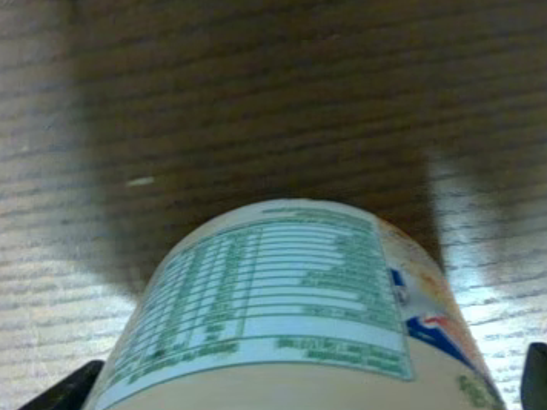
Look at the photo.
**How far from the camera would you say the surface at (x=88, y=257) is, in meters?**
It's 0.109 m away.

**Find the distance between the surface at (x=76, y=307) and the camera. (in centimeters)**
Close to 11.4 cm.

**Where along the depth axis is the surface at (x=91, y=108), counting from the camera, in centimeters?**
Estimated at 9.6 cm.

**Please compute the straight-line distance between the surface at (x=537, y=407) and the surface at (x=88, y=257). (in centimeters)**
I'd say 9.2 cm.

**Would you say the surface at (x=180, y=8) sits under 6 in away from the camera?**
yes

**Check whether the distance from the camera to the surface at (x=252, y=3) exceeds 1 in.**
yes

